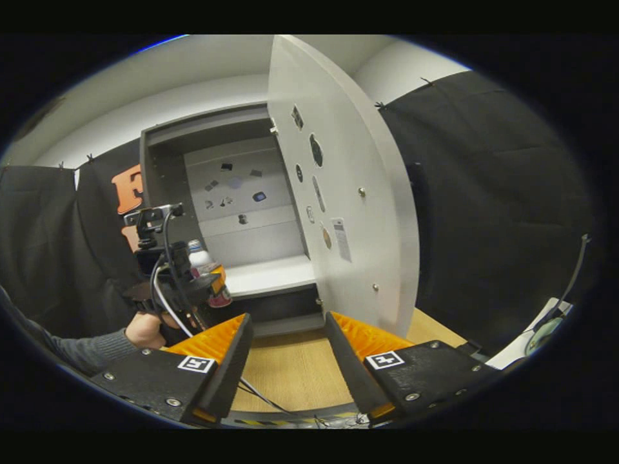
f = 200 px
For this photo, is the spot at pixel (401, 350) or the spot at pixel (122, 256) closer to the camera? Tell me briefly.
Looks like the spot at pixel (401, 350).
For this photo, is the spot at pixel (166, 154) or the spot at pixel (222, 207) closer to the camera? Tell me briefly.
Looks like the spot at pixel (166, 154).
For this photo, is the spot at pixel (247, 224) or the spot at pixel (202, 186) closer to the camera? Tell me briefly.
Looks like the spot at pixel (202, 186).
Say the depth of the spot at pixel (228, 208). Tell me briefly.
75.9cm, roughly.
